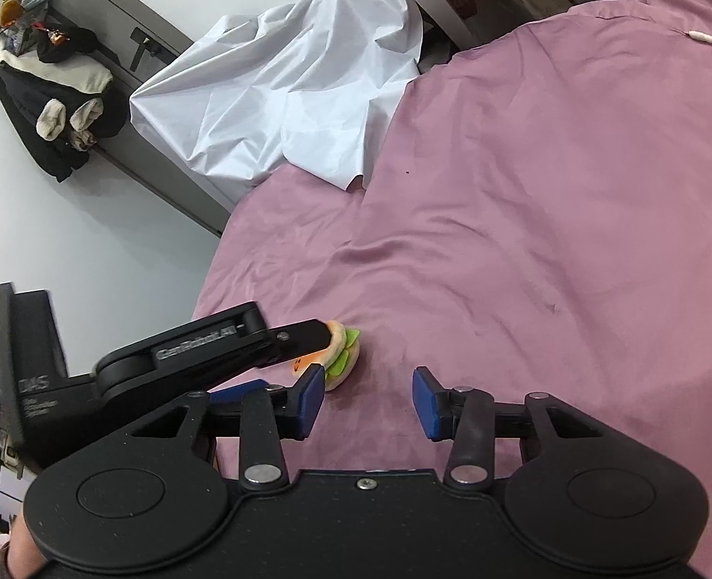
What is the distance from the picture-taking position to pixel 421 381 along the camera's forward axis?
116 millimetres

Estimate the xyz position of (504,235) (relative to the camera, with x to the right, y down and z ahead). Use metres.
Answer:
(0.088, -0.032, 0.193)

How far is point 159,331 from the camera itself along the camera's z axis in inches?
51.36

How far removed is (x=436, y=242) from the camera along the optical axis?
241mm

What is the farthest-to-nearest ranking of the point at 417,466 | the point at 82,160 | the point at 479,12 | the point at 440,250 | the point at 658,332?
the point at 82,160, the point at 479,12, the point at 440,250, the point at 417,466, the point at 658,332

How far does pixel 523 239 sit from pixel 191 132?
66.6 centimetres

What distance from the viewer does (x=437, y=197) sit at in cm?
26.3

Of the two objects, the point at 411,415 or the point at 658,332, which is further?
the point at 411,415

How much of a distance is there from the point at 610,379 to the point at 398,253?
0.582ft

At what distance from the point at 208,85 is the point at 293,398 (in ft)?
2.520

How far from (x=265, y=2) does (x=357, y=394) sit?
955 mm

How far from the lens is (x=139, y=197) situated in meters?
1.323

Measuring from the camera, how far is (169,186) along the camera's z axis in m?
1.361

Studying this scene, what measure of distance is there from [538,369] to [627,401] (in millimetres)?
48

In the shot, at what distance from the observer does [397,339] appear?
0.225 metres

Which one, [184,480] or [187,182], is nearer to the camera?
[184,480]

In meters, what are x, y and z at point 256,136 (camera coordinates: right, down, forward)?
(-0.188, -0.285, 0.594)

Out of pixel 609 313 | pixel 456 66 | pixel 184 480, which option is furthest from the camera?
pixel 456 66

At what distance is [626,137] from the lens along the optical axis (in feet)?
0.530

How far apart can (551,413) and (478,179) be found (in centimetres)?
19.1

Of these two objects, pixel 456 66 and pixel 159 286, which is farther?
pixel 159 286

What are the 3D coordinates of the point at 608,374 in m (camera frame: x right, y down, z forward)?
(0.109, 0.037, 0.120)

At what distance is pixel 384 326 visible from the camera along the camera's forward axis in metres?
0.238
